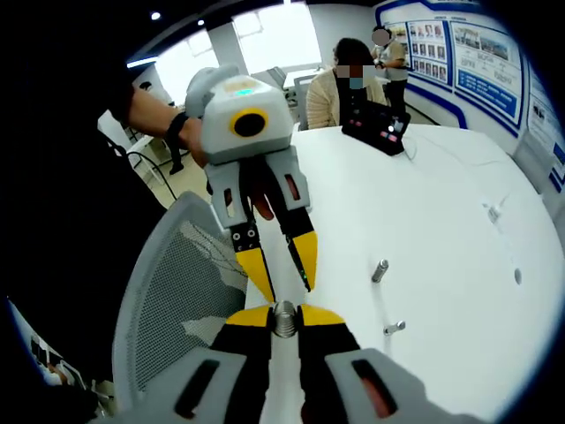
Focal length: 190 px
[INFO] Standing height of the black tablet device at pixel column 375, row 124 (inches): 4
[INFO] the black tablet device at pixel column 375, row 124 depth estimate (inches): 19
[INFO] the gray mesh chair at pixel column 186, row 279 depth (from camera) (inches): 10
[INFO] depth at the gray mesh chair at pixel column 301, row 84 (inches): 40
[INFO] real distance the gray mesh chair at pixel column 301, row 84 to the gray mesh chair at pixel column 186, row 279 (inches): 50
